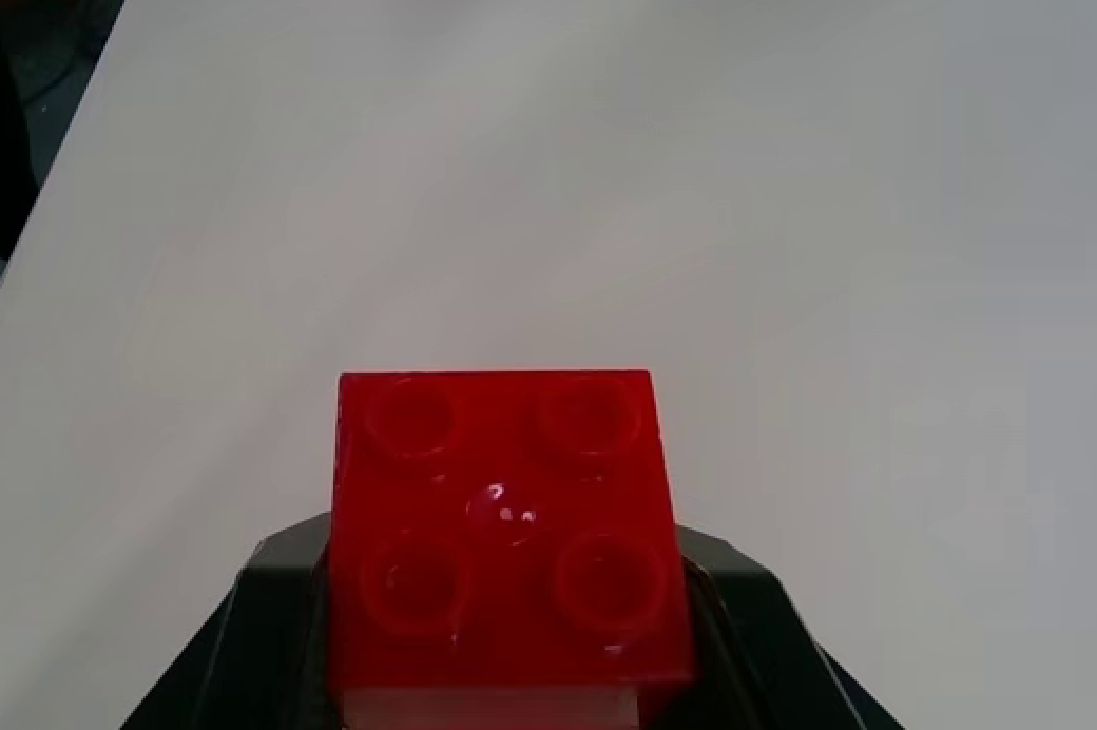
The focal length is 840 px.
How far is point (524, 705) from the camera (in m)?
0.076
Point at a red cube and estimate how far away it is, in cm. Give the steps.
Location: (509, 574)
Edge pixels: (330, 564), (680, 564)
Apparent size = 680 - 330 = 350 px
True size ≈ 3.2 cm
Distance = focal length × true size / apparent size = 840 × 3.2 / 350 = 7.7 cm
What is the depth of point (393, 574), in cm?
7.5
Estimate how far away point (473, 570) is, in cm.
7.5
